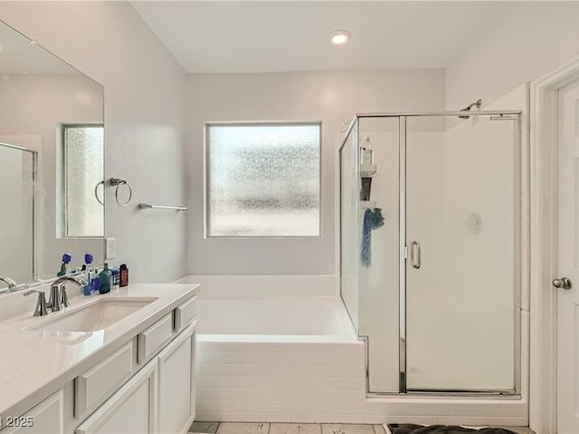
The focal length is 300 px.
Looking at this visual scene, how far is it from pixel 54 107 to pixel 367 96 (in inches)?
94.9

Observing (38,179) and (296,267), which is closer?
(38,179)

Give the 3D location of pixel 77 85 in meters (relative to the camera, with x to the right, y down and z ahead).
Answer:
(-1.08, -0.68, 1.57)

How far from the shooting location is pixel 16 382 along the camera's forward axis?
2.37 ft

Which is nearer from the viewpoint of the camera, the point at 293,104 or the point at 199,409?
the point at 199,409

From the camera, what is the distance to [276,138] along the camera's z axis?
3027mm

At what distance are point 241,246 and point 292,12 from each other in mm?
1997

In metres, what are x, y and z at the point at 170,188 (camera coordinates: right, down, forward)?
(-1.02, -0.25, 2.60)

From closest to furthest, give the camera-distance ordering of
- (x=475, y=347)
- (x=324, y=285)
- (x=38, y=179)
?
(x=38, y=179) < (x=475, y=347) < (x=324, y=285)

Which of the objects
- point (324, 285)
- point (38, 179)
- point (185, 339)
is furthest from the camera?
point (324, 285)

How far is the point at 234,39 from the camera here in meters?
2.39

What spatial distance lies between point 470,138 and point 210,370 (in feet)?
7.66

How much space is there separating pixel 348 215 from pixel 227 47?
1739 millimetres

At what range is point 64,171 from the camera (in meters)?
1.50

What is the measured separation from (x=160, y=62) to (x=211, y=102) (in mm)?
604

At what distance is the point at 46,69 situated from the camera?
4.57 feet

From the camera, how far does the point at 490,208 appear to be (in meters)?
1.95

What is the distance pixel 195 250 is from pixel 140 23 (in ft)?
6.22

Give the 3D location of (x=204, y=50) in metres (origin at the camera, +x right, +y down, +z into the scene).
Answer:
(-0.72, -1.42, 2.54)

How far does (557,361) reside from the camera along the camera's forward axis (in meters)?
1.64

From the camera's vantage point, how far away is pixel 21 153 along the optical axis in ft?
4.17

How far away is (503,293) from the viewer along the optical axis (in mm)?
1904
